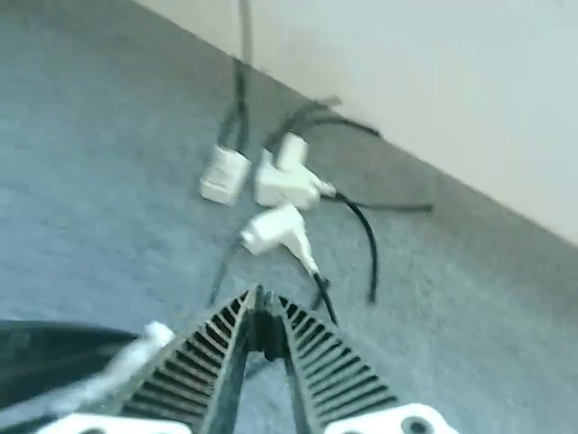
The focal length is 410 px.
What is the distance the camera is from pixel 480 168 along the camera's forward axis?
45.7cm

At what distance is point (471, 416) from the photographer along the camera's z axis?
315 mm

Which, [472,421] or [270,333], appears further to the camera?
[472,421]

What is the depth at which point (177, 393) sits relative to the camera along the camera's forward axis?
0.082 m

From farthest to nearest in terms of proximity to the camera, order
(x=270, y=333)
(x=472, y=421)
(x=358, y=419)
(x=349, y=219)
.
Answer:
(x=349, y=219) > (x=472, y=421) > (x=270, y=333) > (x=358, y=419)

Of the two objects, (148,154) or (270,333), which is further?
(148,154)

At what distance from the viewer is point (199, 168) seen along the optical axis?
1.288 feet

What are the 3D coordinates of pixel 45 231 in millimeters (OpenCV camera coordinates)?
(-197, 10, 317)

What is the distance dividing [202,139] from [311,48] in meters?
0.163

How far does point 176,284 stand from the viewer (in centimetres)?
31.8

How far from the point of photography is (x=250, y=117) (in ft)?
1.497

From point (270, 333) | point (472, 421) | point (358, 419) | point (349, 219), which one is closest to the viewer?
point (358, 419)

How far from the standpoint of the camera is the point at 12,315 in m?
0.276

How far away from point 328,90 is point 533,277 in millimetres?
302

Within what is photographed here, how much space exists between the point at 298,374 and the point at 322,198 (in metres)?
0.328

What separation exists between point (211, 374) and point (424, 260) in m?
0.337

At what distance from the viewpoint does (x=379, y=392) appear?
0.270 feet

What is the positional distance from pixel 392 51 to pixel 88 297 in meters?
0.357

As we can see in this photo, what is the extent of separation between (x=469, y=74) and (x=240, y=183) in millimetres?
245

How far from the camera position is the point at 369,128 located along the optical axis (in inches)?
19.31

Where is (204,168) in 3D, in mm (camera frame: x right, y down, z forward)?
(-92, -47, 394)

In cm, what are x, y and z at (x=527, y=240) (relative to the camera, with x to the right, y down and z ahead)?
(25.1, 2.6, 45.0)
